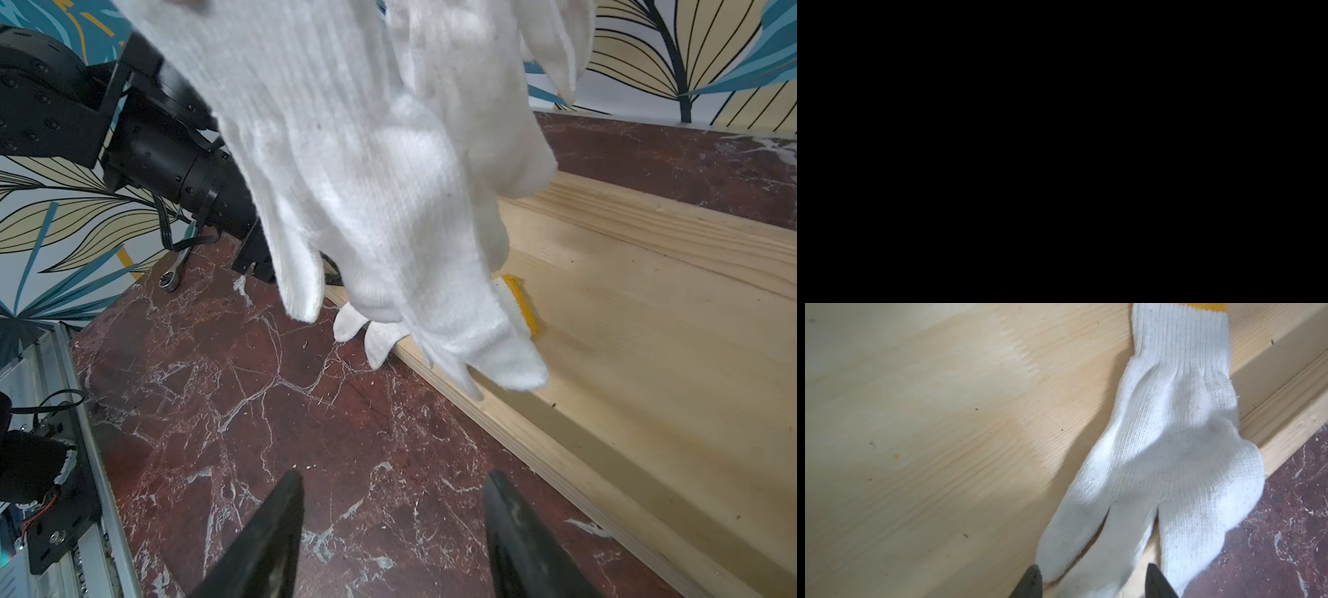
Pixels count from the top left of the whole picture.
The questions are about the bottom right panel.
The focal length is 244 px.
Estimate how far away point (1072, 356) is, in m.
0.16
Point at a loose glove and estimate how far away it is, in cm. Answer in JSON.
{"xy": [1170, 429], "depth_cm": 15.9}
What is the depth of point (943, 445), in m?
0.14
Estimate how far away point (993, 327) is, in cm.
14.9
